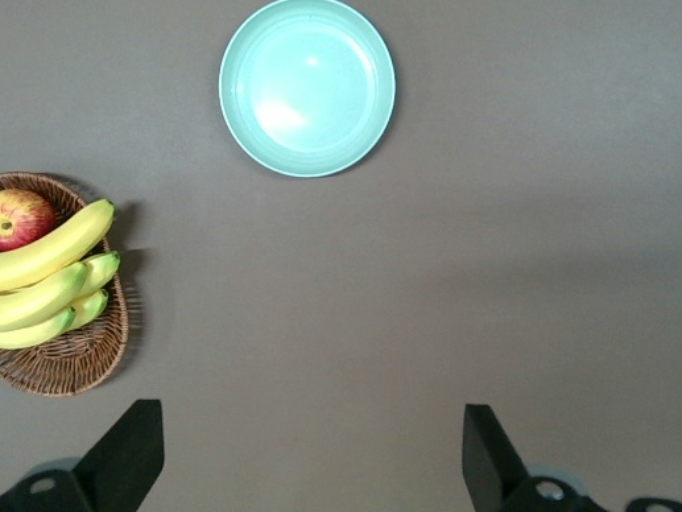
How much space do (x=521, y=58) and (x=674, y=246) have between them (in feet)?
0.96

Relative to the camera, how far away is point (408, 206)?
0.61 metres

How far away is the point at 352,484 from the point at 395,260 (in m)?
0.31

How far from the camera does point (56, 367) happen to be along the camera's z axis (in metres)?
0.65

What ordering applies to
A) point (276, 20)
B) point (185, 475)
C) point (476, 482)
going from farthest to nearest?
point (185, 475), point (276, 20), point (476, 482)

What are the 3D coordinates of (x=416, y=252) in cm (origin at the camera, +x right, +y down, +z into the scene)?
(9.1, -0.4, 62.1)

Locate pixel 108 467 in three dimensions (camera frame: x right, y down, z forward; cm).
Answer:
(-5.3, 4.8, 11.8)

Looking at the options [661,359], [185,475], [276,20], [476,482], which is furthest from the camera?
[185,475]

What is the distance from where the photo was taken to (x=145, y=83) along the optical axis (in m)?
0.60

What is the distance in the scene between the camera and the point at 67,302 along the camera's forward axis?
56.3cm

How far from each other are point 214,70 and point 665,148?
0.54m

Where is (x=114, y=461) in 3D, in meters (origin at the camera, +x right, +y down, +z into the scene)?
(-0.053, 0.048, 0.120)

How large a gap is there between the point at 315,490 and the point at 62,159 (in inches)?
20.92

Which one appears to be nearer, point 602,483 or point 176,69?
point 176,69

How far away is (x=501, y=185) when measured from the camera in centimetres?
60.2

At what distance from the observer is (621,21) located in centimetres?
56.3

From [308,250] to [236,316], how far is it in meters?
0.12

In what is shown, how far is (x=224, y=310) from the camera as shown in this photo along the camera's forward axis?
25.40 inches

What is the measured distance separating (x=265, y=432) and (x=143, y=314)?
219mm

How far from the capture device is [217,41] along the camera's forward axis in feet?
1.92

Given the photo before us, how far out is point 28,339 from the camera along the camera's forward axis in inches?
22.52

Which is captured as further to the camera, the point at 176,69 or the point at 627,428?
the point at 627,428
